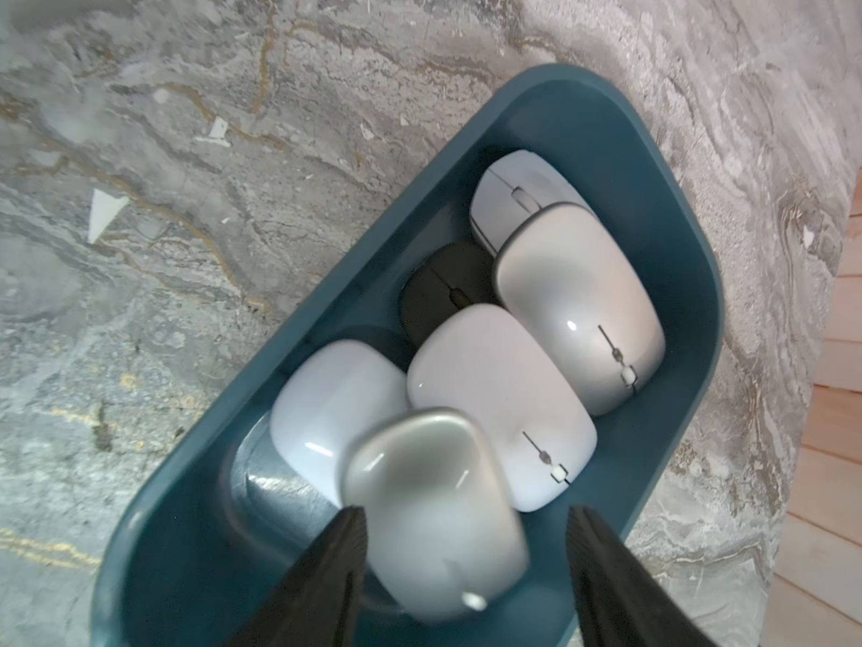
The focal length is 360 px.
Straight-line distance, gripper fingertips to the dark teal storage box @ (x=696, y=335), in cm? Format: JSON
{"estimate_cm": 16.3}

